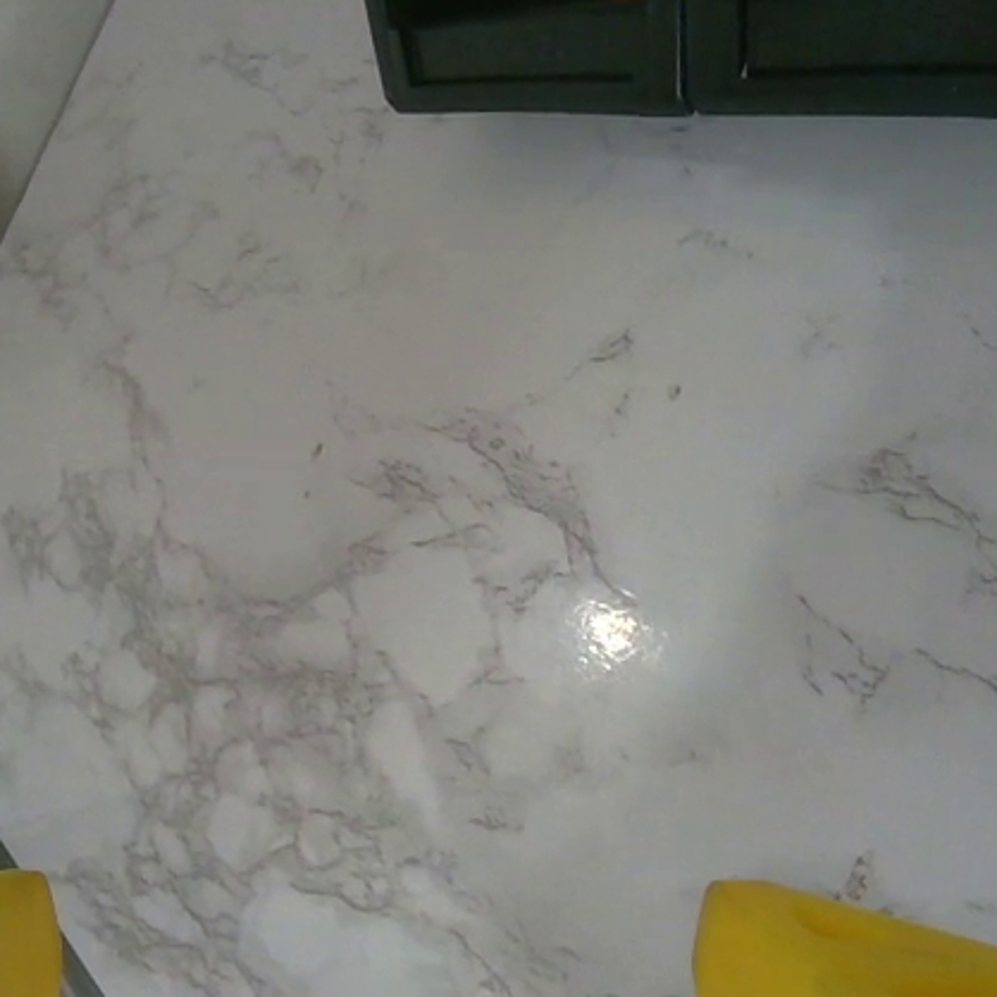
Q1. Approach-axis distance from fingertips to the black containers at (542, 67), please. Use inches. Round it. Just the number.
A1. 10

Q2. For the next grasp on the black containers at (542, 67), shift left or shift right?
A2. right

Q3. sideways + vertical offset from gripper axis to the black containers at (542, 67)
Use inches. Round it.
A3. 2 right / 4 up

